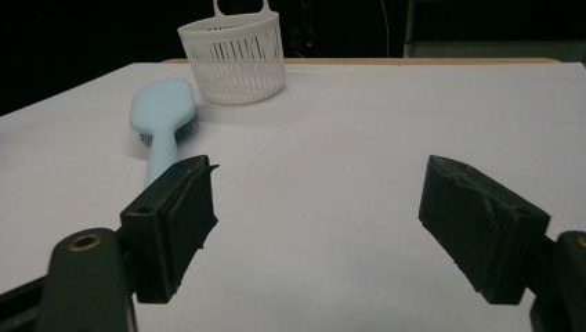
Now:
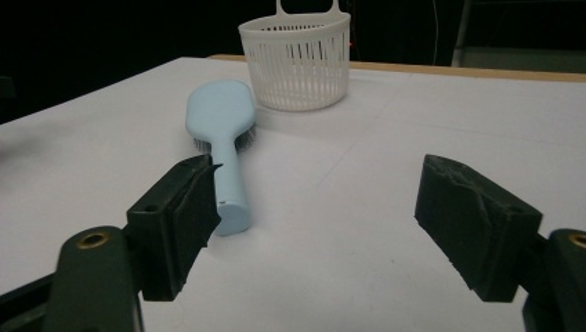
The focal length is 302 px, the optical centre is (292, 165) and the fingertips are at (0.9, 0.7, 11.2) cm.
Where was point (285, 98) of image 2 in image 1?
[227, 94]
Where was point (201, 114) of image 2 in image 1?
[144, 110]
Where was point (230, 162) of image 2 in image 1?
[169, 151]
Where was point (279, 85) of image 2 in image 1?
[224, 82]
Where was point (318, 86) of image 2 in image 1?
[259, 81]
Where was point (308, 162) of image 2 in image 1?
[244, 146]
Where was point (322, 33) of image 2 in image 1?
[255, 30]
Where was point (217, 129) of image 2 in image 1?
[158, 122]
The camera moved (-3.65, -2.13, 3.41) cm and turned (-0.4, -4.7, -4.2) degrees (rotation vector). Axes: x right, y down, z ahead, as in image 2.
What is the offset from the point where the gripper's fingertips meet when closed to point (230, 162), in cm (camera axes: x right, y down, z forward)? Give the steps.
In image 1: (169, 151)
Lens distortion: small
With the camera's turn undone = (169, 151) rotated by (0.4, 4.7, 4.2) degrees = (198, 141)
Parallax in x = 198 − 230 = -32 px
Pixels from centre = 198 − 292 = -94 px
Depth = (focal length × move right − pixels from centre × move ahead) / parallax = (302 × (-3.65) − (-94) × 3.41) / (-32) = (-1102.3 − (-320.54)) / (-32) = -781.76 / (-32) = 24.4 cm
Right of the camera = (x − centre x) × depth / focal length = (230 − 292) × 24.4 / 302 = -5.0 cm
Down from the camera = (y − centre y) × depth / focal length = (162 − 165) × 24.4 / 302 = -0.2 cm
Offset = (right, down, depth) − fingertips = (-5.0, -0.2, 24.4) − (0.9, 0.7, 11.2) = (-5.9, -0.9, 13.2) cm
Between the fingers? no
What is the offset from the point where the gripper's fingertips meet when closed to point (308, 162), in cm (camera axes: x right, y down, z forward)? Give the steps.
In image 1: (244, 146)
Lens distortion: small
With the camera's turn undone = (244, 146) rotated by (0.4, 4.7, 4.2) degrees = (271, 142)
Parallax in x = 271 − 308 = -37 px
Pixels from centre = 271 − 292 = -21 px
Depth = (focal length × move right − pixels from centre × move ahead) / parallax = (302 × (-3.65) − (-21) × 3.41) / (-37) = (-1102.3 − (-71.61)) / (-37) = -1030.69 / (-37) = 27.9 cm
Right of the camera = (x − centre x) × depth / focal length = (308 − 292) × 27.9 / 302 = 1.5 cm
Down from the camera = (y − centre y) × depth / focal length = (162 − 165) × 27.9 / 302 = -0.3 cm
Offset = (right, down, depth) − fingertips = (1.5, -0.3, 27.9) − (0.9, 0.7, 11.2) = (0.6, -1.0, 16.7) cm
Between the fingers? no
